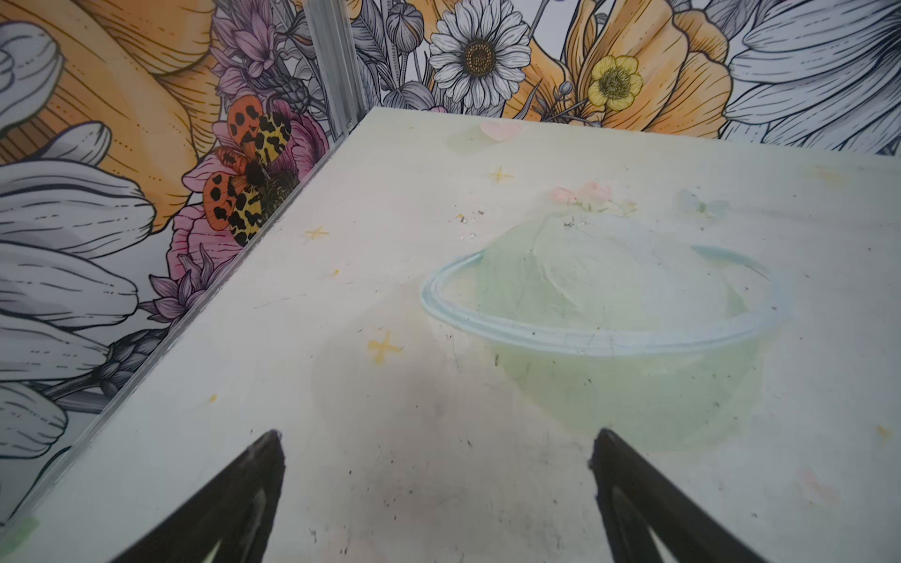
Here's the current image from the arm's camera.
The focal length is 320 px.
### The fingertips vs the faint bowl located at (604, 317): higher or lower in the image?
The fingertips are lower in the image.

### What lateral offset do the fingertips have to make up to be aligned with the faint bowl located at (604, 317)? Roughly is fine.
12 centimetres right, roughly.

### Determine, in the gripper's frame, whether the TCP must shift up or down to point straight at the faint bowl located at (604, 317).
Go down.

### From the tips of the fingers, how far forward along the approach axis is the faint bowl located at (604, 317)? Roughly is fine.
13 centimetres or so.

